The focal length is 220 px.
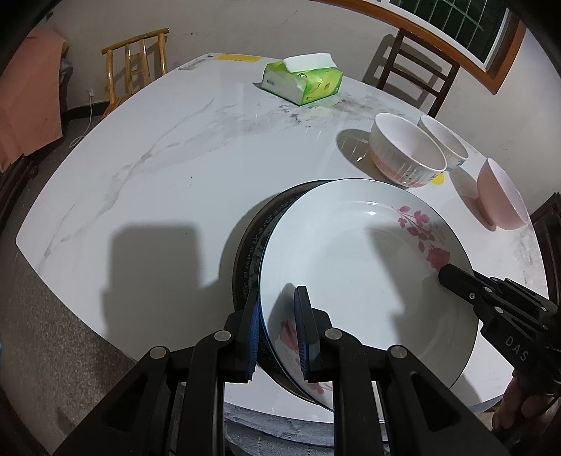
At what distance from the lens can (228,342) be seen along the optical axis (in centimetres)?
7.3

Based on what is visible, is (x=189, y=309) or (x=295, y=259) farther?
(x=189, y=309)

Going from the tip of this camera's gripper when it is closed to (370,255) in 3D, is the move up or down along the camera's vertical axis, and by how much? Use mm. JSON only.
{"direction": "up", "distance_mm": 22}

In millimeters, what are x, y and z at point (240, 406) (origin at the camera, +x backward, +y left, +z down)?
(-127, 30, 129)

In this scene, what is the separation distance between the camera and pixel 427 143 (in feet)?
0.793

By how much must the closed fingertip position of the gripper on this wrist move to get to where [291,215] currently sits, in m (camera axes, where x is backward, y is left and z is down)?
(-0.006, -0.008, -0.049)

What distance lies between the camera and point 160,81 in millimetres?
348

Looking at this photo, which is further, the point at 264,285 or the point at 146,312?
the point at 146,312

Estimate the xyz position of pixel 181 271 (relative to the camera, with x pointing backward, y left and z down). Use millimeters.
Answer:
(-170, 83, 28)

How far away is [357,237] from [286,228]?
0.064 metres

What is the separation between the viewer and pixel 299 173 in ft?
0.783

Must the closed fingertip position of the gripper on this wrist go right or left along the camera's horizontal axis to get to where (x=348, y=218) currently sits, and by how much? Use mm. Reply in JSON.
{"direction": "right", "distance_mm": 54}

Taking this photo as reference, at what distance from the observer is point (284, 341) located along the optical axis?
10.2cm

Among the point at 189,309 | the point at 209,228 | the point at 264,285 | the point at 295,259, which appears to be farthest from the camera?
the point at 209,228

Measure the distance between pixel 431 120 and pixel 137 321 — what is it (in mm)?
526

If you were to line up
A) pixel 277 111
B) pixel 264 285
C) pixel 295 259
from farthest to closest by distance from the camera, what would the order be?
pixel 277 111
pixel 295 259
pixel 264 285

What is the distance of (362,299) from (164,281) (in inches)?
6.23

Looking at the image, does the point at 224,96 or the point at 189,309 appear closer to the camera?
the point at 189,309

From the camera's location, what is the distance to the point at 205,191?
0.211 m

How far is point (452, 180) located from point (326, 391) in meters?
0.419

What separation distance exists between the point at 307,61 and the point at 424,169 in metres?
0.271

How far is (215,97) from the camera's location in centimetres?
31.0

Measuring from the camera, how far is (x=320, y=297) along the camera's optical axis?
0.444 feet

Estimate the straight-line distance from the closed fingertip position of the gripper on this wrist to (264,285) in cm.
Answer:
2.4

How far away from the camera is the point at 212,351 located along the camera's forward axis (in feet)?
0.219

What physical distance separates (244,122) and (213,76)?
0.225 m

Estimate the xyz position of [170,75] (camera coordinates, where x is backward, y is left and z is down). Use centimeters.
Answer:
(-36.5, 26.6, -39.8)
